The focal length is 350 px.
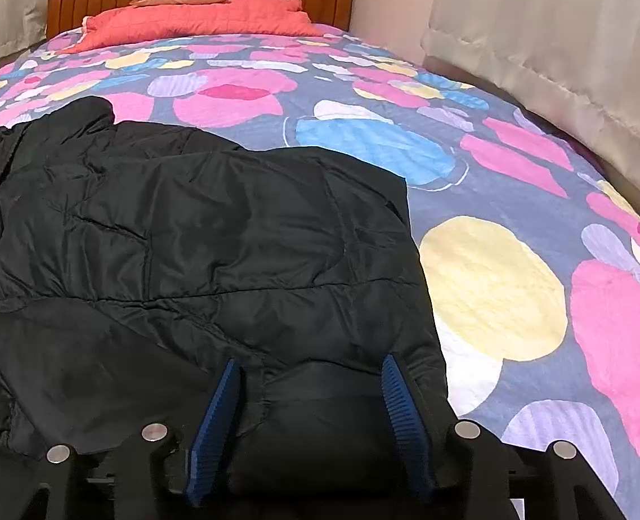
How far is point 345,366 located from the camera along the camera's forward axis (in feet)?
0.390

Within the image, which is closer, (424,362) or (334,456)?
(334,456)

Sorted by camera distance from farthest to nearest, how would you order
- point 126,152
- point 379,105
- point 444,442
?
point 379,105
point 126,152
point 444,442

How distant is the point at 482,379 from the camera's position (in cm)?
12.4

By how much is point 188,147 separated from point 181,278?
11.3cm

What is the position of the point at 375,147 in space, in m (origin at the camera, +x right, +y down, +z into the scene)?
(0.047, -0.095, 0.279)

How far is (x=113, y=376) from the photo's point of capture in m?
0.097

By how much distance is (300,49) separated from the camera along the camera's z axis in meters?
0.698

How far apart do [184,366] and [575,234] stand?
29.9 cm

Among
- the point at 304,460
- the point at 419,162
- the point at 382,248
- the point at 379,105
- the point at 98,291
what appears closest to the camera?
the point at 304,460

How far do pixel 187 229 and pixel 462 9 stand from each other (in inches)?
31.58

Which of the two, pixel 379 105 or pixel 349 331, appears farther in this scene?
pixel 379 105

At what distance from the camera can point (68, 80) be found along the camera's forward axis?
44.4 cm

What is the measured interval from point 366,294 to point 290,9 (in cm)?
135.1

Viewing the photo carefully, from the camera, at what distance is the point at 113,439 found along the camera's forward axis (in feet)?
0.275

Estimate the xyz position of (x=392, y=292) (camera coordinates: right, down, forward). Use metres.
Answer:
(0.029, 0.013, 0.138)

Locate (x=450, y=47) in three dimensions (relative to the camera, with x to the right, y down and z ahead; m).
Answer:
(0.304, -0.499, 0.655)

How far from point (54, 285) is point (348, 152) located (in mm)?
221

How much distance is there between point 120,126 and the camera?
21.9cm

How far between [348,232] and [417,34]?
3.298 feet

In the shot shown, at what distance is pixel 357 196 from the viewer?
0.171 m

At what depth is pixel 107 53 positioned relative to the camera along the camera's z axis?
66.2cm
